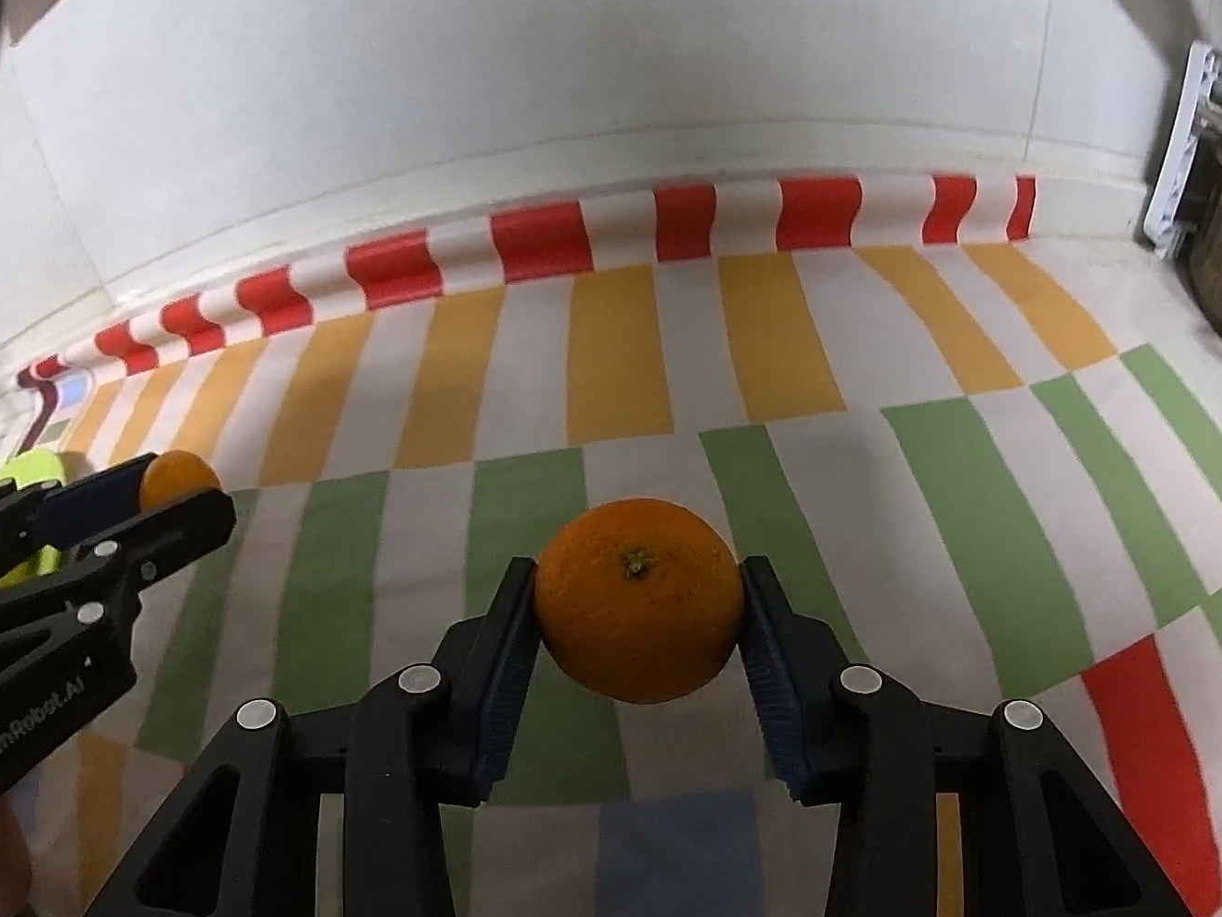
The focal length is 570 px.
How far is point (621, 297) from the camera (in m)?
0.250
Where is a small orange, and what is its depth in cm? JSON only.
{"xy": [637, 593], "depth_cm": 9.4}
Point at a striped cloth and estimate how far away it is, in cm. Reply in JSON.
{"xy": [965, 465], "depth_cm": 17.2}
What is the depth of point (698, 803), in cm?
11.2
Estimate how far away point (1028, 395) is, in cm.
18.9
